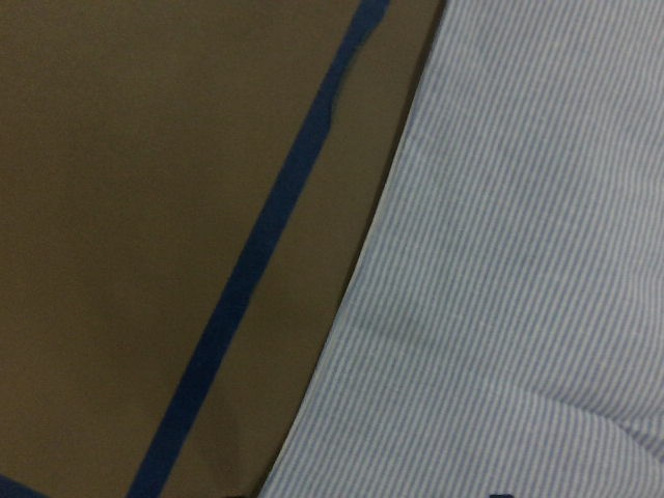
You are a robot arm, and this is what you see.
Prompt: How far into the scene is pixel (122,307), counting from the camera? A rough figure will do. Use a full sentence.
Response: From the lens, pixel (122,307) is about 7 inches away.

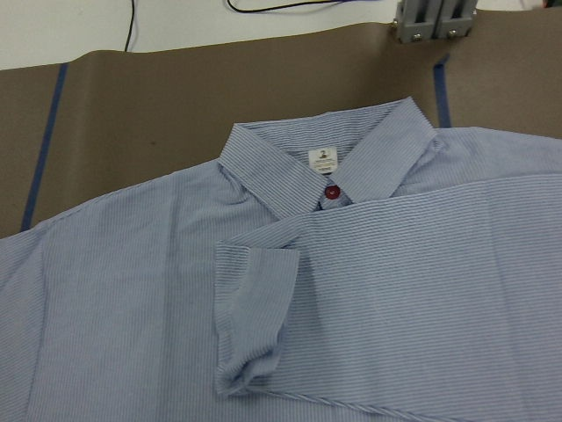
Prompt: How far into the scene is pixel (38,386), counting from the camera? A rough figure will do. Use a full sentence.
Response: From the lens, pixel (38,386) is about 13 inches away.

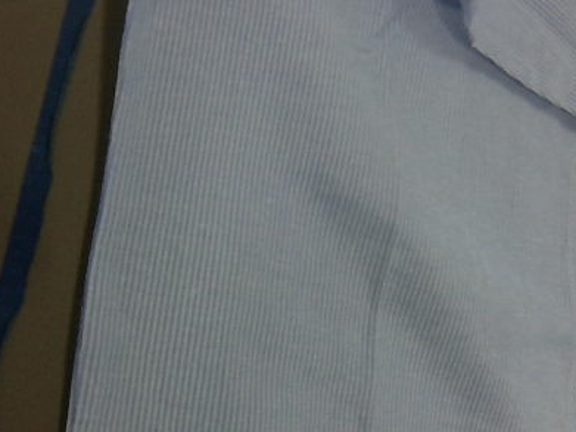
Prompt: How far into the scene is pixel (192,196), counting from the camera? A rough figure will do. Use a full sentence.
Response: From the lens, pixel (192,196) is about 11 inches away.

